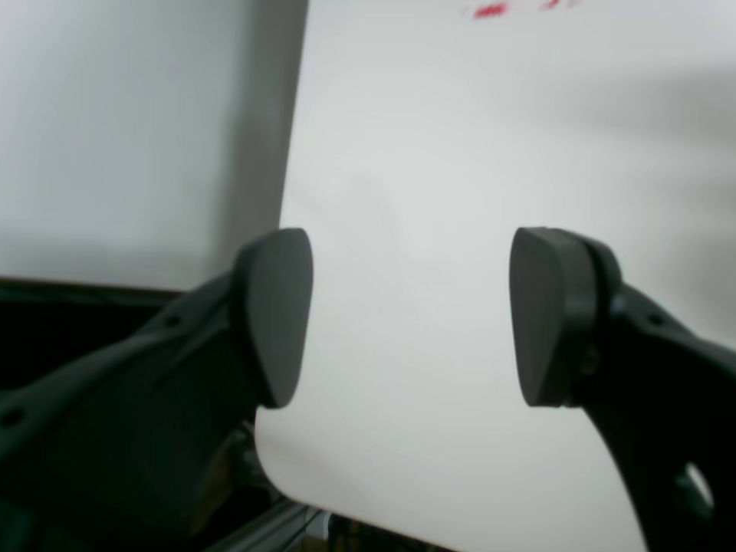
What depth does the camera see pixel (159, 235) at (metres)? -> Depth: 0.479 m.
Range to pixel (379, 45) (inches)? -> It's about 13.2 in away.
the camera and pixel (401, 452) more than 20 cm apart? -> Yes
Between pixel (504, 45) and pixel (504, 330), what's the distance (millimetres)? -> ~197 mm
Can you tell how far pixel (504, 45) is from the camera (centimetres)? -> 28.1 cm from the camera.
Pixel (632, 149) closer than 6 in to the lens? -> No
